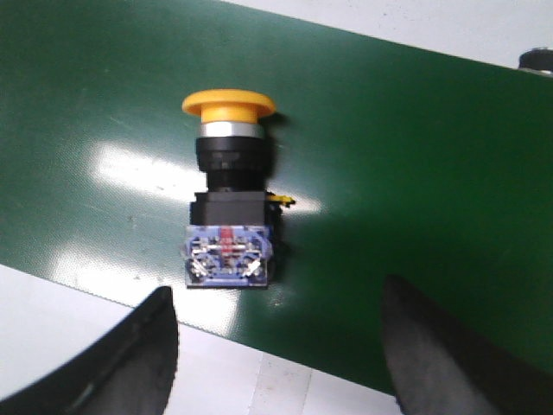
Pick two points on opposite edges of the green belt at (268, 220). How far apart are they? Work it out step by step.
Physical size ≈ 14.8 cm
Edges: (240, 343), (314, 24)
Size in pixels = √((314 − 240)² + (343 − 24)²) = 327 px
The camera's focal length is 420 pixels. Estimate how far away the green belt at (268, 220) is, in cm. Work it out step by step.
Distance = focal length × physical size ÷ size in pixels = 420 × 14.8 ÷ 327 = 19.0 cm
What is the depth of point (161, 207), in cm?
19.8
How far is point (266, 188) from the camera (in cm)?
19.3
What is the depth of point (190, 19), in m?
0.202
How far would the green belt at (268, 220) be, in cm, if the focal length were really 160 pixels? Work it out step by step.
Distance = focal length × physical size ÷ size in pixels = 160 × 14.8 ÷ 327 = 7.2 cm
